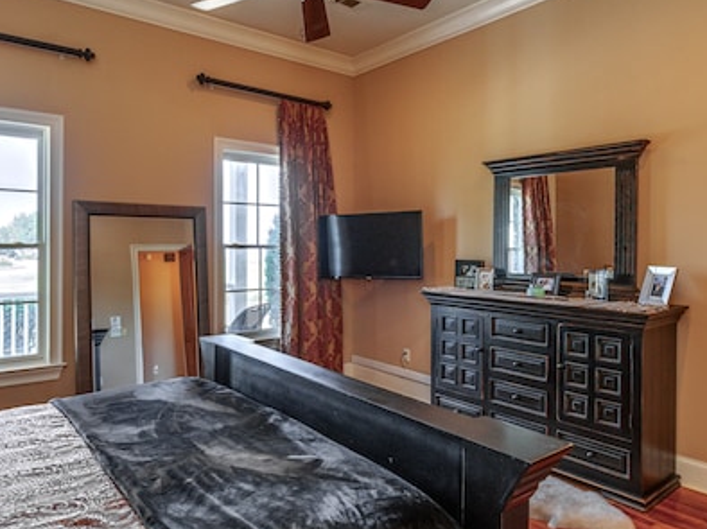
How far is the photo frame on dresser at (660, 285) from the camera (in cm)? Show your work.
Edge pixels: (663, 265), (652, 306)
True size ≈ 24.6 cm
Apparent size = √((663 - 652)² + (306 - 265)²) = 42 px
Focal length ≈ 510 px
Depth = focal length · true size / apparent size = 510 · 24.6 / 42 = 298.7 cm
